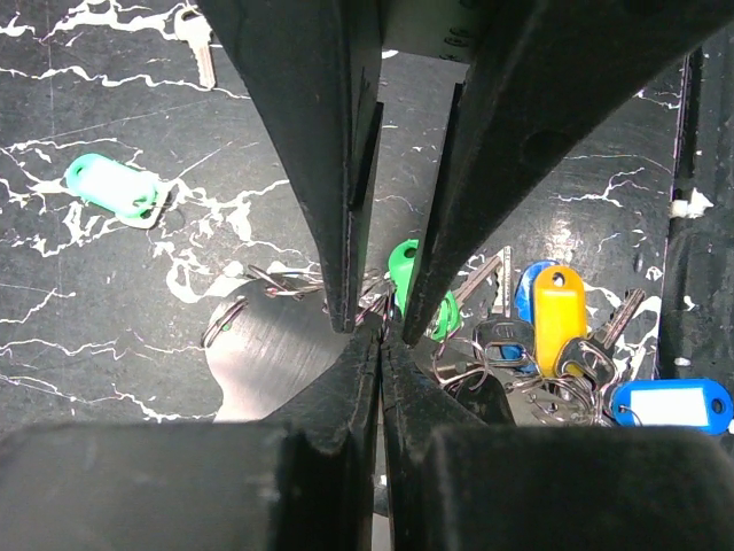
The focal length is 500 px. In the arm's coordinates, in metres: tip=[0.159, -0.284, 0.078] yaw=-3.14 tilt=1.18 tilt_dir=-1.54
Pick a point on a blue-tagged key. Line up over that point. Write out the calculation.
Blue-tagged key: at (668, 402)
Going straight down, the gripper lands at: (389, 366)
Error right in the picture ~ 0.110 m
Error up in the picture ~ -0.015 m
Picture right, in the arm's axes = (cos(yaw), sin(yaw)) = (cos(-3.14), sin(-3.14)) = (-1.000, -0.002)
Picture up, in the arm's axes = (-sin(yaw), cos(yaw)) = (0.002, -1.000)
Move = error right * picture right + error up * picture up = 0.110 * (-1.000, -0.002) + (-0.015) * (0.002, -1.000) = (-0.110, 0.015) m
Target = tip + move = (0.159, -0.284) + (-0.110, 0.015) = (0.049, -0.269) m
Length of the move = sqrt((-0.110)**2 + 0.015**2) = 0.111 m
Lined up already (within 0.02 m)? 0.111 >= 0.02, so no
